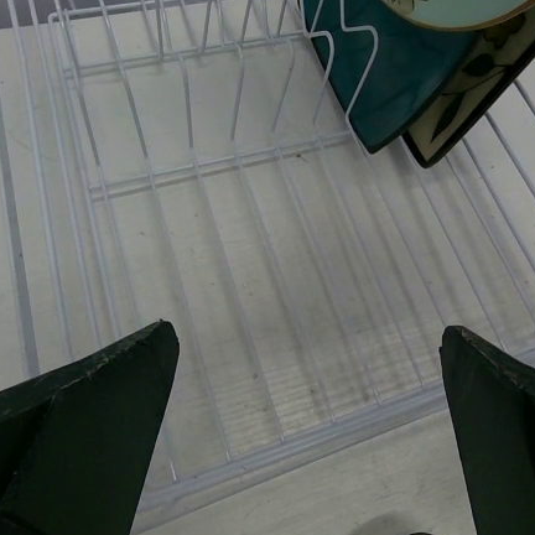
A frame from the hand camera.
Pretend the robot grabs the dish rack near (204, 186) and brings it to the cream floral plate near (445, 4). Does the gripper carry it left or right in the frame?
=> right
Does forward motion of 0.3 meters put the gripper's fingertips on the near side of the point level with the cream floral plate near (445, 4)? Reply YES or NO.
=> NO
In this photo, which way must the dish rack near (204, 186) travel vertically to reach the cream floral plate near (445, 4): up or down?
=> up
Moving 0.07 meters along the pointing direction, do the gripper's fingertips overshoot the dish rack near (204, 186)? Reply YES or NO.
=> NO
